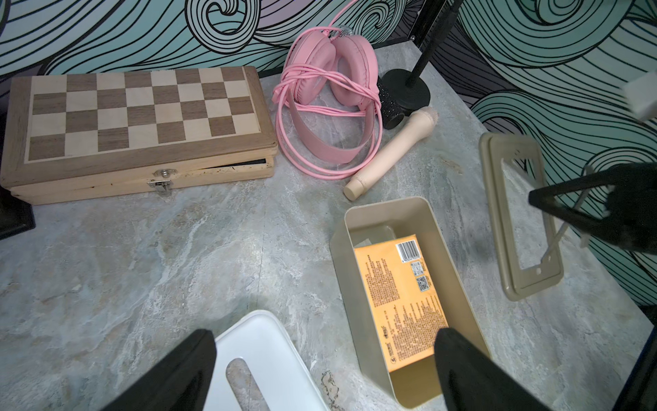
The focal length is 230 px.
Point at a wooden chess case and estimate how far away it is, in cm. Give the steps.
Location: (172, 129)
Endpoints: (134, 72), (140, 192)
Apparent span = √((140 − 134)² + (192 − 72)²) = 120 px
Actual span ≈ 15.4 cm
Distance = focal length × actual span ÷ apparent span = 230 × 15.4 ÷ 120 = 29.5 cm
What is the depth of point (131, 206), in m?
0.296
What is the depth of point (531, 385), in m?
0.315
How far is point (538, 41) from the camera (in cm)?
42.7
